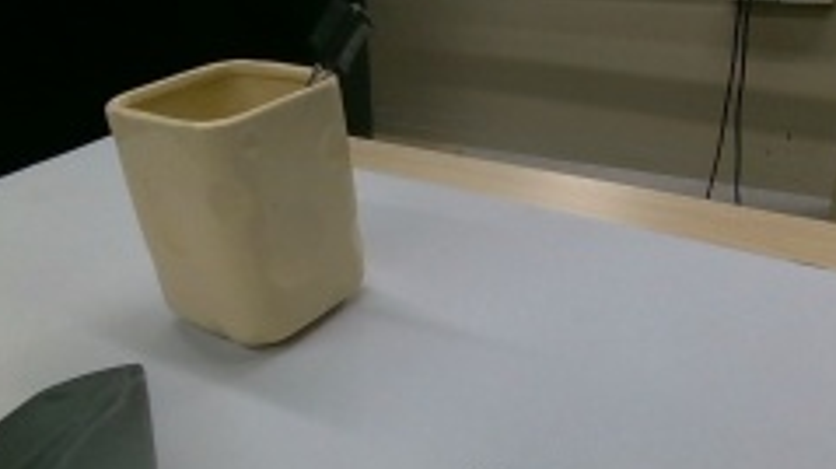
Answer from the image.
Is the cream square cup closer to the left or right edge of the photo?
left
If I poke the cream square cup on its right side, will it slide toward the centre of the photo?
no
